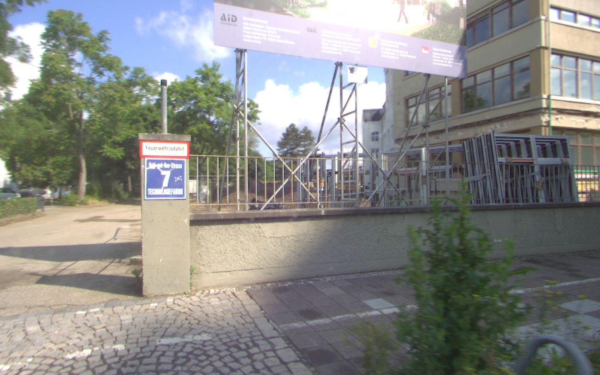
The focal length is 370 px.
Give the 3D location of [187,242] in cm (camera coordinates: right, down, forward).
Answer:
(-154, 71, 494)

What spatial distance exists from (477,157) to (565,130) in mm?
16760

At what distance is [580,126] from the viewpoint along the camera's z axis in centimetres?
2198

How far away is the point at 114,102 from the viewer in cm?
2700

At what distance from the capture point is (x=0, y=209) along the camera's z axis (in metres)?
15.5

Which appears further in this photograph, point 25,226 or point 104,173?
point 104,173

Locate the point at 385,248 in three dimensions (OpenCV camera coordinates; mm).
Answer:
(1397, 963, 6115)

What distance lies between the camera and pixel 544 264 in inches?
273

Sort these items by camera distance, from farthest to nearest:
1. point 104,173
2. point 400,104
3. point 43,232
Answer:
1. point 104,173
2. point 400,104
3. point 43,232

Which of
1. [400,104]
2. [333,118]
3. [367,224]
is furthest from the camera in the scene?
[400,104]

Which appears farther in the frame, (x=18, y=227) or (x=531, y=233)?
(x=18, y=227)

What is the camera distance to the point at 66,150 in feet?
92.5

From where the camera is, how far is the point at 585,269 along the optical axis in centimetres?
665

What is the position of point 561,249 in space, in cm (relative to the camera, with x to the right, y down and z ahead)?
(526, 120, 769)

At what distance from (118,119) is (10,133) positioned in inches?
684

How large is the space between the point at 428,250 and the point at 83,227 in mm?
13417

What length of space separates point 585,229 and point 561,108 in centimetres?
1687

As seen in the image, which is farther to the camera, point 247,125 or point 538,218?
point 247,125

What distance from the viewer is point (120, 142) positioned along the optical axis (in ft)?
94.4

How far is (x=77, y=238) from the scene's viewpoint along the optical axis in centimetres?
1075

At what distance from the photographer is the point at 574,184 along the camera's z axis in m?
7.91

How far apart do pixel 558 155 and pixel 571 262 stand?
365 cm

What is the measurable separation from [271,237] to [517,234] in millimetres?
4896
